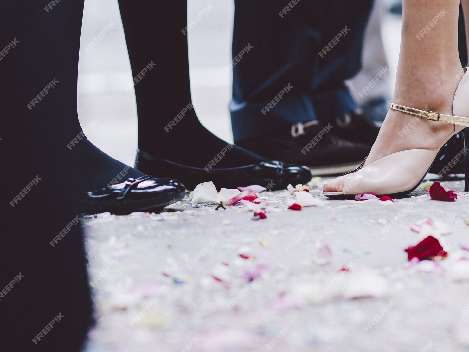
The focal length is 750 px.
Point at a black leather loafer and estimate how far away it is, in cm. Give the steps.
Pixel: (228, 175)
Endpoints: (134, 166), (310, 177)
Size in the image = √((310 - 134)² + (177 - 166)²) = 176 px
True size ≈ 23.0 cm
Depth = focal length × true size / size in the image = 750 × 23.0 / 176 = 98.0 cm
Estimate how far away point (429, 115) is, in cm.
88.7
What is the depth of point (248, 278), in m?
0.68
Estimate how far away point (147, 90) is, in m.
0.96
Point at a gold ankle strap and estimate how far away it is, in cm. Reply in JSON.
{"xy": [437, 116], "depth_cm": 88.8}
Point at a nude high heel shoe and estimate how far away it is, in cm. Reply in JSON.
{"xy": [420, 159], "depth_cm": 88.9}
